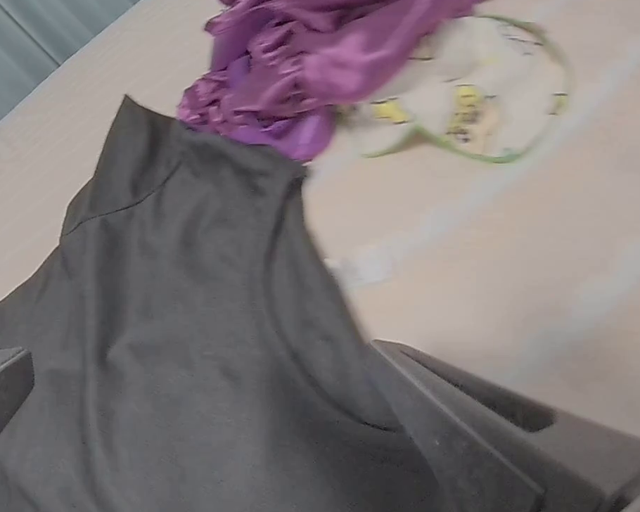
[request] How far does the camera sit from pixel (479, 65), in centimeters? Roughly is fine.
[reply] Roughly 20 centimeters.
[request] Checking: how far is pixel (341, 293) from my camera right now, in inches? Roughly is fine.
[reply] It's about 7 inches away.
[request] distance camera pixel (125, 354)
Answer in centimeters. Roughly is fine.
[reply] Close to 21 centimeters.
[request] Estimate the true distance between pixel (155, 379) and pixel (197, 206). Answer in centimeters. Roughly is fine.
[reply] About 13 centimeters, straight-line.
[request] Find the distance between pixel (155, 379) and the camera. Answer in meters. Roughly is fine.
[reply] 0.20 meters or so.
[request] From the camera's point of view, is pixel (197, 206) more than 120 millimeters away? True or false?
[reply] True.
